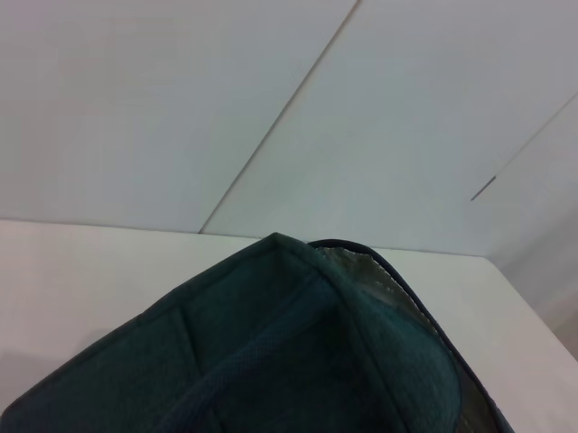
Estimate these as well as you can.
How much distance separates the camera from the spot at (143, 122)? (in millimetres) It's 389 mm away.
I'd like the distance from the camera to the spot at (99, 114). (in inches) It's 14.5 in away.
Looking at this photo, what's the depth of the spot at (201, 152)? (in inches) Maybe 17.2 in.
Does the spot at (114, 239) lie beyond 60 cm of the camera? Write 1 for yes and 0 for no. 0
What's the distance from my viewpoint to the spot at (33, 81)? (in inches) That's 13.1 in.
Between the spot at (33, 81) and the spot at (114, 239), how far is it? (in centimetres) Best guess: 15.7 cm.
